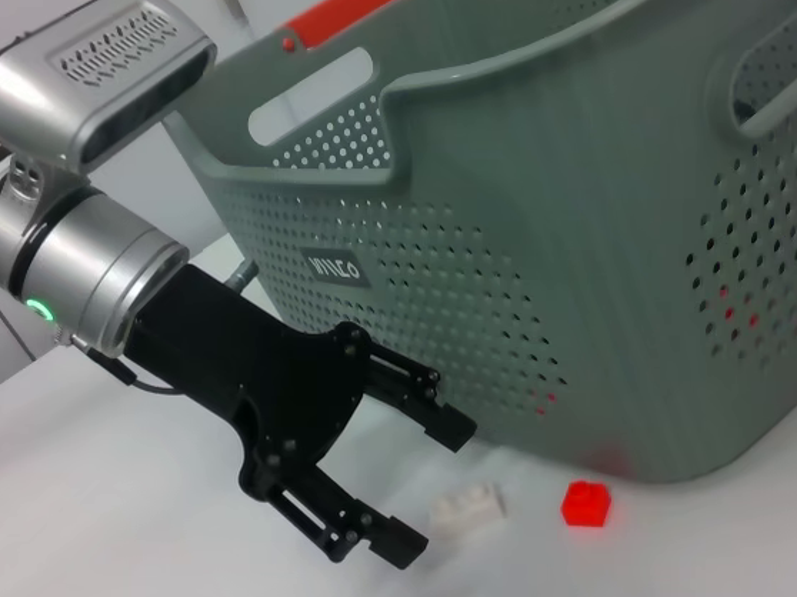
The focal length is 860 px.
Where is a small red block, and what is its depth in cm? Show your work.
Pixel: (587, 503)
Opposite edges: (563, 503), (609, 505)
Apparent size = sqrt((609 - 563)**2 + (505 - 503)**2) = 46 px
Physical size ~ 1.8 cm
Distance = focal length * physical size / apparent size = 860 * 1.8 / 46 = 33.7 cm
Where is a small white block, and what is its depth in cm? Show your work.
Pixel: (460, 513)
Opposite edges: (431, 523), (499, 498)
Apparent size = sqrt((499 - 431)**2 + (523 - 498)**2) = 72 px
Physical size ~ 3.4 cm
Distance = focal length * physical size / apparent size = 860 * 3.4 / 72 = 40.6 cm
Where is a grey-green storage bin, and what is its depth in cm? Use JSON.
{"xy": [580, 209], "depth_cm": 29.1}
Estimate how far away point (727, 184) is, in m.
0.305
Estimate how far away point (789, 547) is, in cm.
31.3
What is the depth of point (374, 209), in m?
0.363
